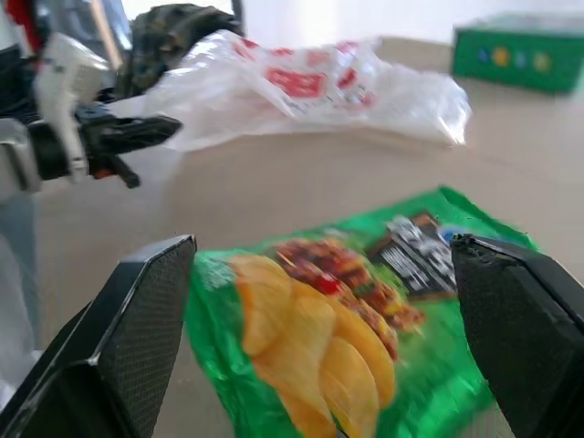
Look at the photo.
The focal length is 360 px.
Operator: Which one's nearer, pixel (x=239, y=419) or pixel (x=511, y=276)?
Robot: Pixel (x=511, y=276) is nearer the lens.
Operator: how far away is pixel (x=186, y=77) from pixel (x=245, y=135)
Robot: 9 centimeters
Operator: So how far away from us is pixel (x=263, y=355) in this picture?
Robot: Estimated at 14 centimeters.
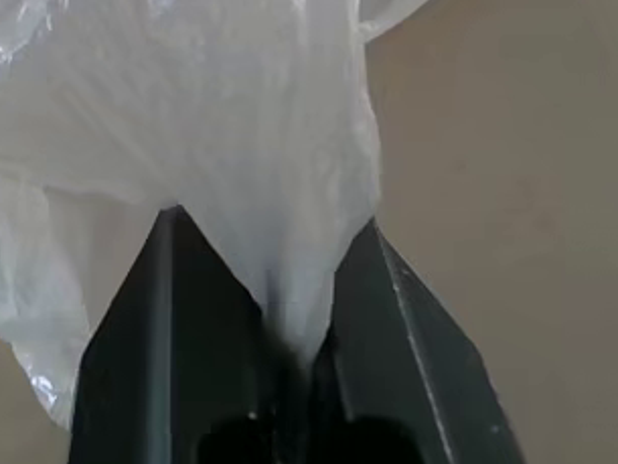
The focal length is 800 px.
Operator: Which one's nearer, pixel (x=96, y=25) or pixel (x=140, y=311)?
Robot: Pixel (x=140, y=311) is nearer the lens.
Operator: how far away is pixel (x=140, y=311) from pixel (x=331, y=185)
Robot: 2 centimeters
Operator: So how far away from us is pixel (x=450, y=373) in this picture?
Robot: Estimated at 7 centimeters.
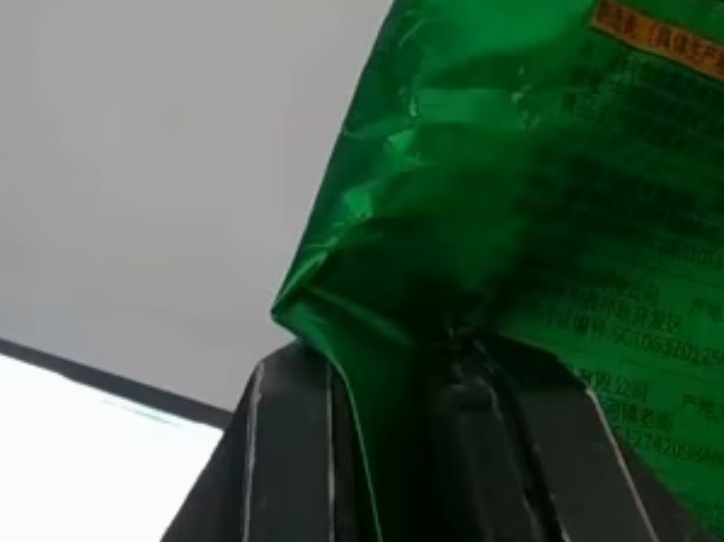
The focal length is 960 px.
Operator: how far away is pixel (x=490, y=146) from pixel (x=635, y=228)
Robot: 2 centimeters
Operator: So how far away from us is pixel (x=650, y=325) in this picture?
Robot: Estimated at 11 centimeters.
